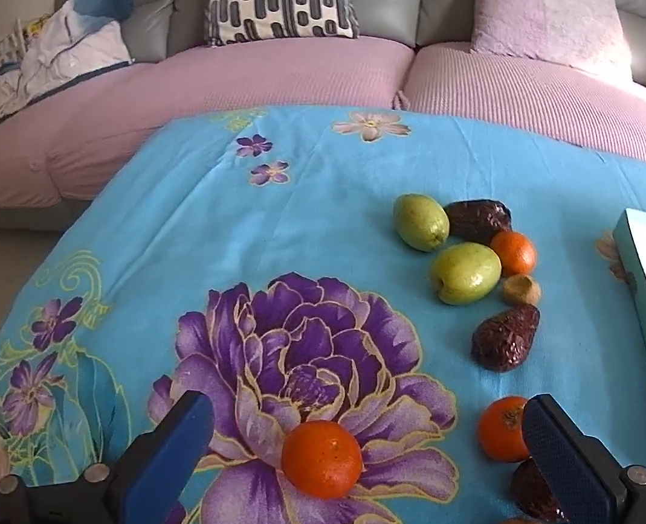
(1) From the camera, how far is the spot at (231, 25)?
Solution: 75 cm
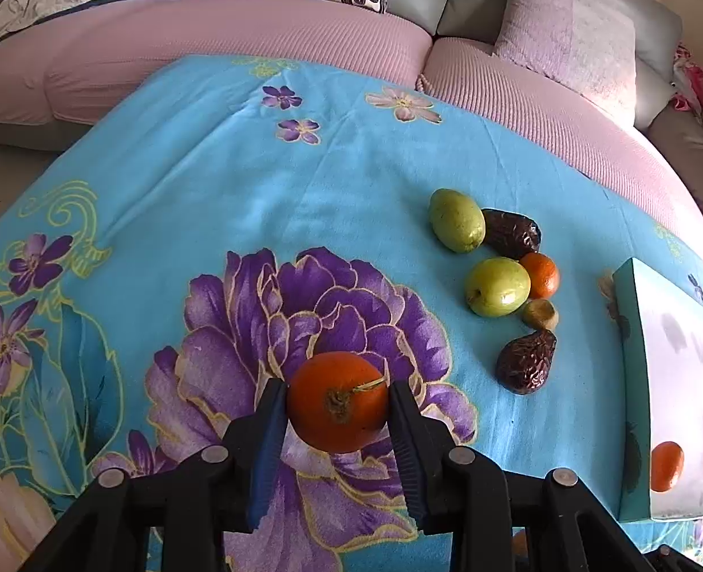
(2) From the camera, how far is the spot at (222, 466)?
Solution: 7 cm
